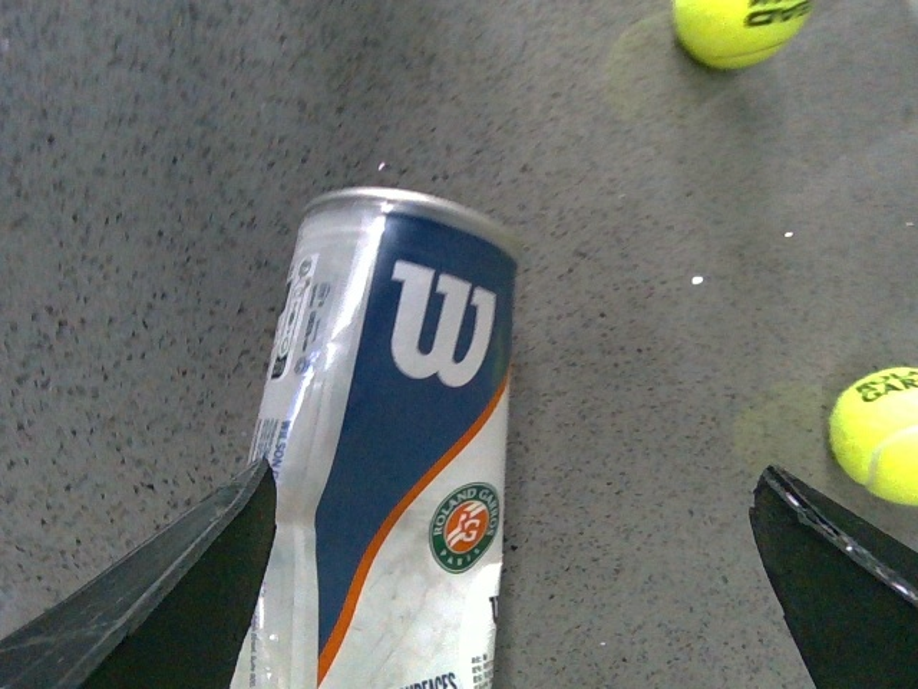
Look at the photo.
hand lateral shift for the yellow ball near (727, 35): Right 12.3 cm
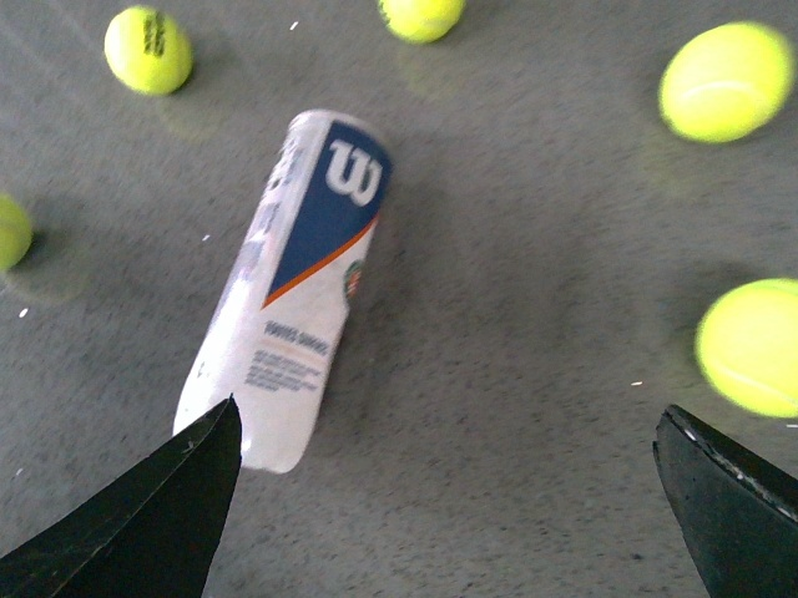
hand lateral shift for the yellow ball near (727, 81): Right 17.8 cm
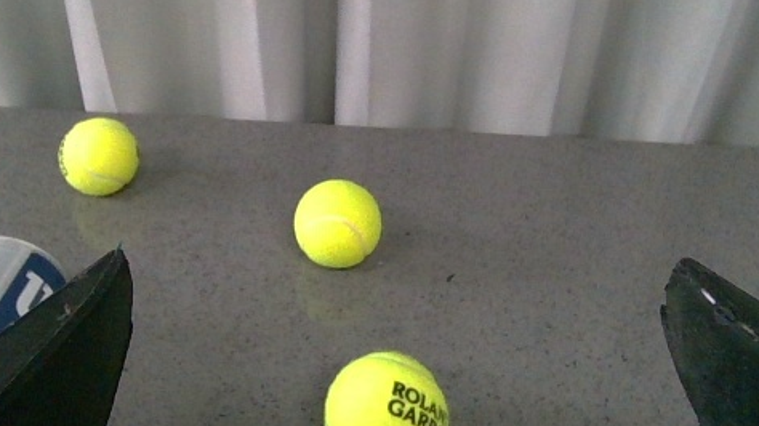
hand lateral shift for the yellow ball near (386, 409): Right 1.8 cm
